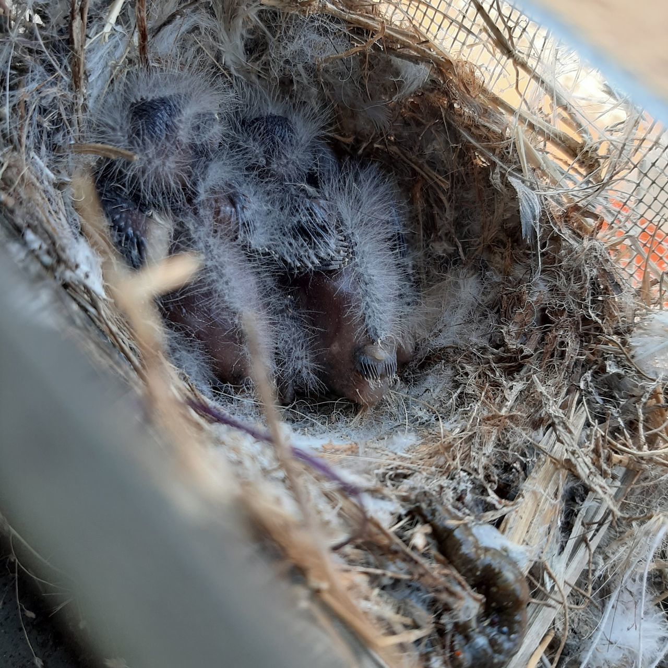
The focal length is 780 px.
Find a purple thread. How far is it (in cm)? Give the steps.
Location: (296, 455)
Edge pixels: (189, 398), (367, 517)
Apparent size = sqrt((367 - 189)**2 + (517 - 398)**2) = 214 px
True size ~ 4.0 cm
Distance from the camera = focal length * true size / apparent size = 780 * 4.0 / 214 = 14.6 cm
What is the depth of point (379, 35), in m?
0.20
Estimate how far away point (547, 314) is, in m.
0.20
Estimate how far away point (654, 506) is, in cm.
17.3
